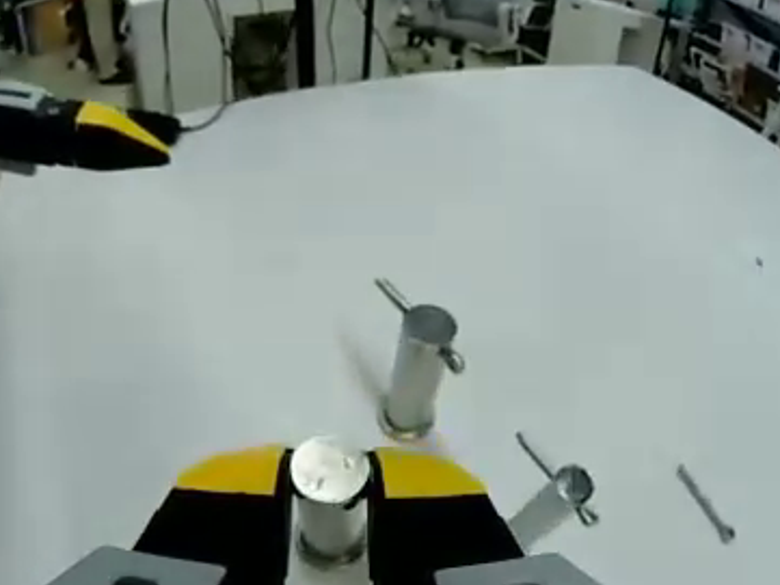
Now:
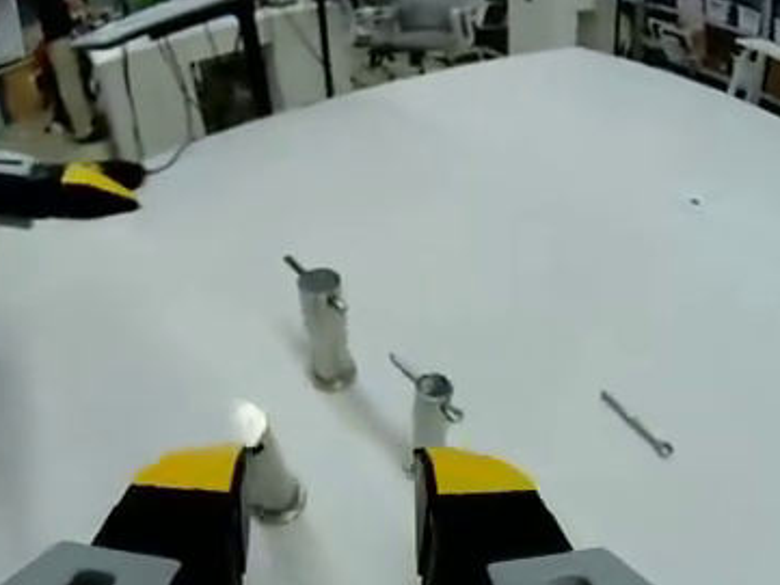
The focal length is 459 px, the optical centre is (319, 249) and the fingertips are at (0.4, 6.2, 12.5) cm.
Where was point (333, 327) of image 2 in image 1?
[428, 377]
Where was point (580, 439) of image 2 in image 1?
[650, 509]
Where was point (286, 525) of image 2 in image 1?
[338, 573]
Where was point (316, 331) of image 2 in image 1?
[404, 377]
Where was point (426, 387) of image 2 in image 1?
[563, 483]
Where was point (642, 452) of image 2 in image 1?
[707, 534]
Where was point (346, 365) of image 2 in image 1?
[427, 419]
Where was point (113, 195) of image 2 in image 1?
[137, 142]
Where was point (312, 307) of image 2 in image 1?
[411, 353]
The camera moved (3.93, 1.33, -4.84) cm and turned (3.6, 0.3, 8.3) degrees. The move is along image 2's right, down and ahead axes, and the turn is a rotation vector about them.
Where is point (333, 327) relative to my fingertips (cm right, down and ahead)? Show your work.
Match in image 1: (428, 377)
Lens distortion: small
Without the rotation = (428, 377) rotated by (-3.6, -0.3, -8.3) degrees = (447, 391)
Parallax in x = 447 - 333 = 114 px
Pixels from centre = 447 - 319 = 128 px
Depth = (focal length * move right - pixels from centre * move ahead) / parallax = (459 * 3.93 - 128 * (-4.84)) / 114 = (1803.87 - (-619.52)) / 114 = 2423.39 / 114 = 21.3 cm
Right of the camera = (x - centre x) * depth / focal length = (333 - 319) * 21.3 / 459 = 0.6 cm
Down from the camera = (y - centre y) * depth / focal length = (327 - 249) * 21.3 / 459 = 3.6 cm
From the fingertips = (right, down, depth) - fingertips = (0.6, 3.6, 21.3) - (0.4, 6.2, 12.5) = (0.2, -2.6, 8.8) cm
Between the fingers? no
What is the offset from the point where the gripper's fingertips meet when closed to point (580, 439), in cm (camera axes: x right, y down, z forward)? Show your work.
Match in image 1: (650, 509)
Lens distortion: too large to triangulate
Estimated depth: about 17.8 cm
Right of the camera: about 12.3 cm
Down from the camera: about 9.0 cm
From the fingertips = (right, down, depth) - fingertips = (12.3, 9.0, 17.8) - (0.4, 6.2, 12.5) = (11.9, 2.8, 5.3) cm
Between the fingers? no
